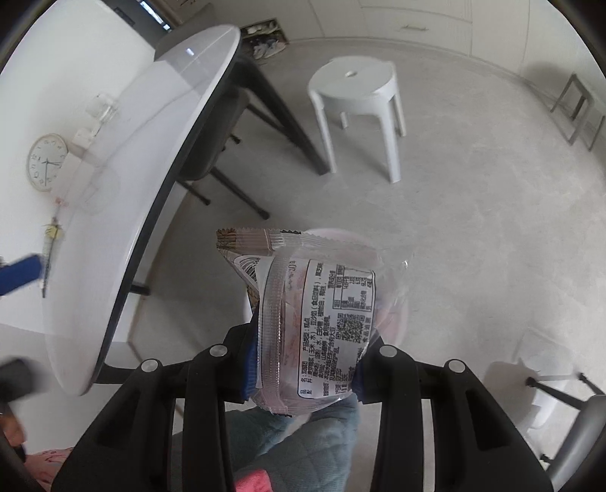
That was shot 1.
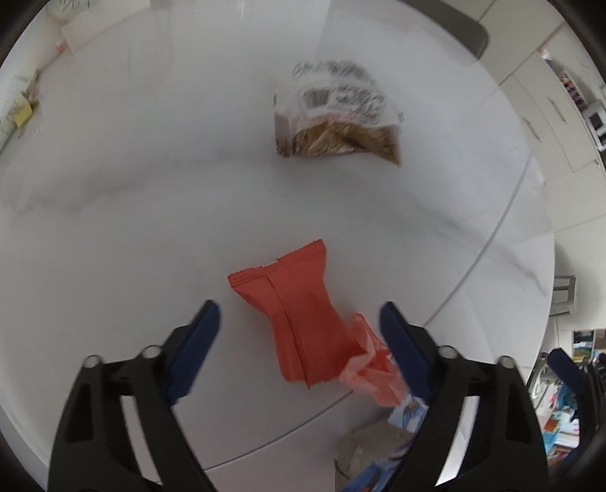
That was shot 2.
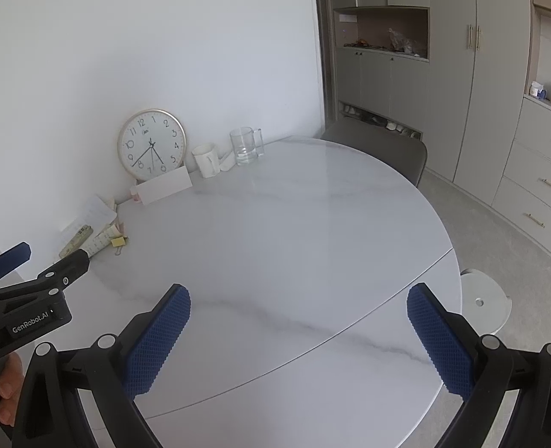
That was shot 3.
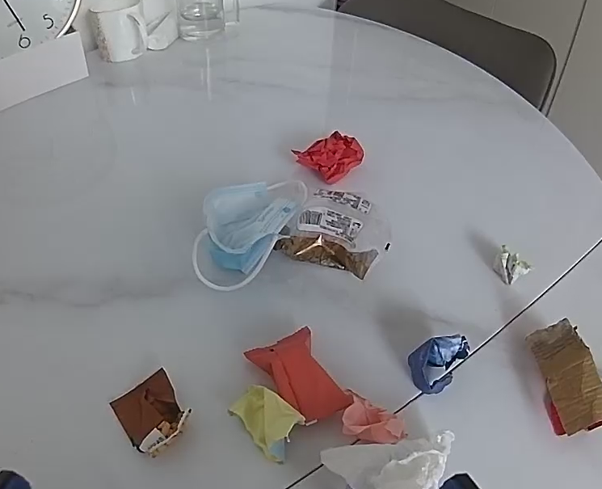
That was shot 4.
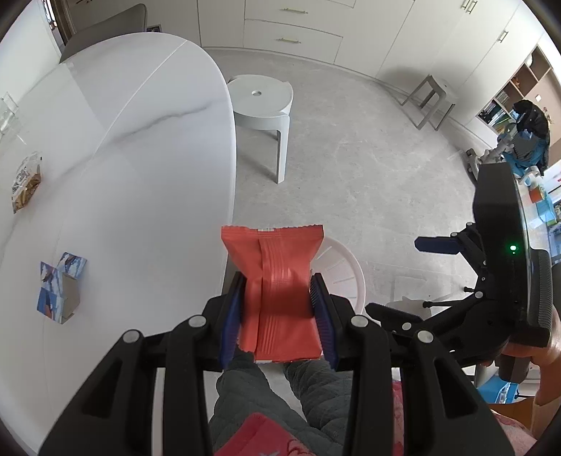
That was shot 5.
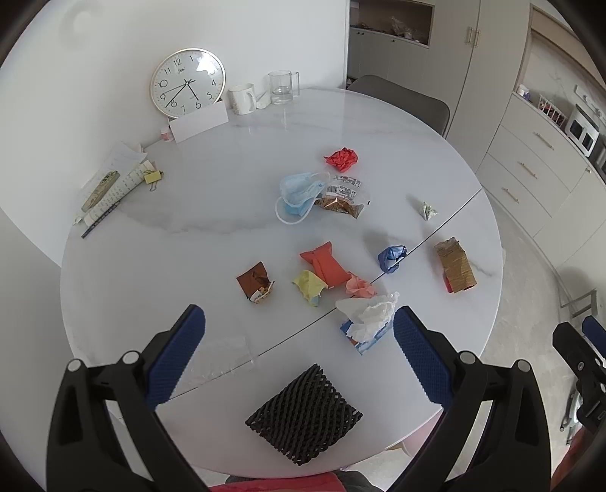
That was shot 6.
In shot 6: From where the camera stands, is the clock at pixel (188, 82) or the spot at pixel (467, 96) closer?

the clock at pixel (188, 82)

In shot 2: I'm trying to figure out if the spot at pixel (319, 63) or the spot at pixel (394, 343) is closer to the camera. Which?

the spot at pixel (394, 343)

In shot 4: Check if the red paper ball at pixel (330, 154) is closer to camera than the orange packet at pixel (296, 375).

no

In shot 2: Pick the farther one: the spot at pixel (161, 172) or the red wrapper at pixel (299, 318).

the spot at pixel (161, 172)

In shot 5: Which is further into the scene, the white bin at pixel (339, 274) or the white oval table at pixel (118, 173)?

the white bin

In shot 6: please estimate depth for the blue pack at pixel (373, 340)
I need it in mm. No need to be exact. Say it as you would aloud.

two hundred eighty-five millimetres

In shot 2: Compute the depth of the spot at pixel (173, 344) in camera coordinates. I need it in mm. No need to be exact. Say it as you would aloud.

seventy-two millimetres

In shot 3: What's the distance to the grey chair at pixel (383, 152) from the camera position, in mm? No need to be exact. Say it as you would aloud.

eight hundred forty-one millimetres

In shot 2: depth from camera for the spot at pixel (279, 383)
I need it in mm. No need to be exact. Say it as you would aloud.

one hundred twenty-seven millimetres

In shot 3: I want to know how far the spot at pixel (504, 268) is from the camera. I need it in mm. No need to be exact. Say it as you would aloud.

one thousand one hundred eighty-two millimetres

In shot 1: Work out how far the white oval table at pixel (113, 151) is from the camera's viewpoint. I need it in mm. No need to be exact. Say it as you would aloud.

three hundred forty-four millimetres

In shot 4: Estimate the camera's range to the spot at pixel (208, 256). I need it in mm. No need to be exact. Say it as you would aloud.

four hundred sixty-four millimetres

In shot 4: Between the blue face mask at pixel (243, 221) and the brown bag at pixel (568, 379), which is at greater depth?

the blue face mask

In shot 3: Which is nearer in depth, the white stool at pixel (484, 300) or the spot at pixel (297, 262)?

the spot at pixel (297, 262)

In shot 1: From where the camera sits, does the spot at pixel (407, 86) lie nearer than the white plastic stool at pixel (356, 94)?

no

